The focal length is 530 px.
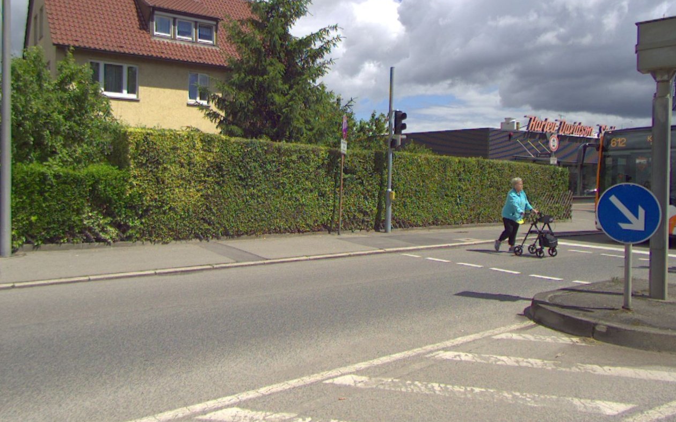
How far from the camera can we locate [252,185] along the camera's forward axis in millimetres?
11658

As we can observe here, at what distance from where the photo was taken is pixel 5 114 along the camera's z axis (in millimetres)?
8838

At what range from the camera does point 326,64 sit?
1570 cm

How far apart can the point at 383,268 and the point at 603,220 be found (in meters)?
3.69

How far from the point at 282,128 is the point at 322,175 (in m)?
3.10

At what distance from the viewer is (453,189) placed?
16.5m

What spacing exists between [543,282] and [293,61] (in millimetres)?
10671

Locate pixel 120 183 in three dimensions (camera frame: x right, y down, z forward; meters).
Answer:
(-4.17, -0.49, 9.71)

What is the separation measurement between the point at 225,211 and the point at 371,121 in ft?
56.2

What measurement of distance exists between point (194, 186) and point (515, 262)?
249 inches

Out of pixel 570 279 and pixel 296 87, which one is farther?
pixel 296 87

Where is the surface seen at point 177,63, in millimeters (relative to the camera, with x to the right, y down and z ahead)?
(-7378, -6552, 23394)

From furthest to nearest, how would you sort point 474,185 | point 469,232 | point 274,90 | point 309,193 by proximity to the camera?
1. point 474,185
2. point 274,90
3. point 469,232
4. point 309,193

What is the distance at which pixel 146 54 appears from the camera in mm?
22100

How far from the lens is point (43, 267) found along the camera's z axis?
24.8ft

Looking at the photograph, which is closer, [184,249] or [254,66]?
[184,249]

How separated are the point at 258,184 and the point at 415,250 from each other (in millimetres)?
3668

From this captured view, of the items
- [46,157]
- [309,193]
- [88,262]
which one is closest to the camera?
[88,262]

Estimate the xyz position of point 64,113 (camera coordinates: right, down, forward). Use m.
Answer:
(-5.38, -1.83, 9.82)

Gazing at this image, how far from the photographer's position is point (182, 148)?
10.4 metres

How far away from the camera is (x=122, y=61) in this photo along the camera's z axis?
2193 cm

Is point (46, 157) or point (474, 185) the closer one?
point (46, 157)

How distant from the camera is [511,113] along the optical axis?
4199 cm
